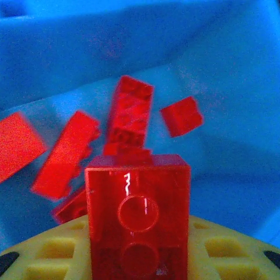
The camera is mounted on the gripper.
Please compute the straight-line distance between the loose red legos located at [65, 152] and the red lego located at [138, 204]. Measure in inches. Round it. Just the number.
4
would the loose red legos located at [65, 152] be more than 1.7 inches across
Write 1 for yes and 0 for no.
0
